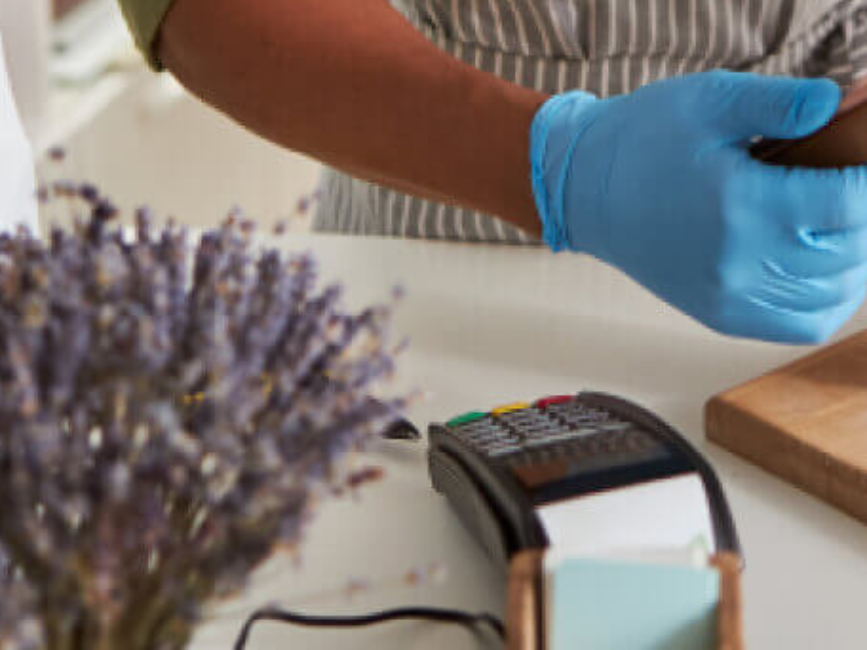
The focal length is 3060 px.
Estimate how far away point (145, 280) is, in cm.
106.5
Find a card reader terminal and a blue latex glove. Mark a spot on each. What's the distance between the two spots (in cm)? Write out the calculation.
Card reader terminal: pixel (573, 472), depth ~ 126.6 cm
Blue latex glove: pixel (723, 202), depth ~ 133.3 cm
Gap in the image plane ~ 12.4 cm
Depth gap = 133.3 - 126.6 = 6.7 cm
Total distance = sqrt(gap in the image plane**2 + depth gap**2) = sqrt(12.4**2 + 6.7**2) = 14.1 cm
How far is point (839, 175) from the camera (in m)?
1.334
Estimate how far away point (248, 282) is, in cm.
108.8
